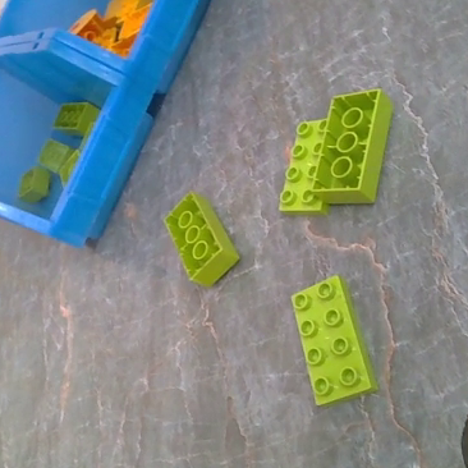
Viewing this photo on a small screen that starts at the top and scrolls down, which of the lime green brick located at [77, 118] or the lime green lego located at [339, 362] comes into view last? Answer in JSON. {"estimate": "the lime green lego"}
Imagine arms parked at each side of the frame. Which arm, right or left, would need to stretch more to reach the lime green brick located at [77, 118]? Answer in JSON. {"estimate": "right"}
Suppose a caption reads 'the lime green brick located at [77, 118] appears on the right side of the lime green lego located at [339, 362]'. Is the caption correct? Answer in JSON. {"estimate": "no"}
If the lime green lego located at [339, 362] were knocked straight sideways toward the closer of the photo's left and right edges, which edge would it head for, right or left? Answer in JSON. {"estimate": "right"}
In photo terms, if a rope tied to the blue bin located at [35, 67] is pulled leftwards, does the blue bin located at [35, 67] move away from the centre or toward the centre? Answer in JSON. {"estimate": "away from the centre"}
